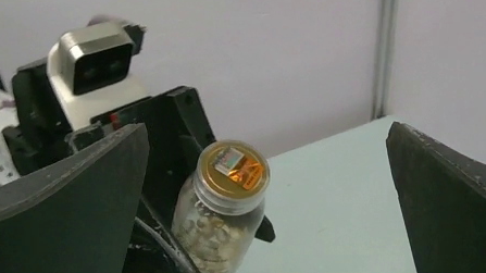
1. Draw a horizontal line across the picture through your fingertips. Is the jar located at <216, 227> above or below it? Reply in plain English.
The jar located at <216, 227> appears below the fingertips in the picture.
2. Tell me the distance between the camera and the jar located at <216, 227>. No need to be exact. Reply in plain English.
Depth: 230 mm.
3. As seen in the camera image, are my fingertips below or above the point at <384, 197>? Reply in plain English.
The fingertips appear above the point at <384, 197> in the camera image.
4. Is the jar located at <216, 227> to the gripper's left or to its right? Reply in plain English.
Should be left.
